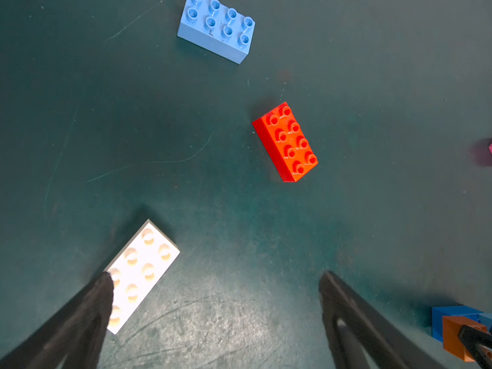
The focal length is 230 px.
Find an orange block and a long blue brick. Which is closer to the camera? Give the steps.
Orange block: pixel (452, 322), depth ≈ 23.4 cm
Long blue brick: pixel (213, 25), depth ≈ 19.1 cm
Comparison: 19.1 < 23.4
Closer to the camera: long blue brick
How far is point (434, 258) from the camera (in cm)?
27.1
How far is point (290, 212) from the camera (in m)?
0.22
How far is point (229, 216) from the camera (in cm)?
19.7
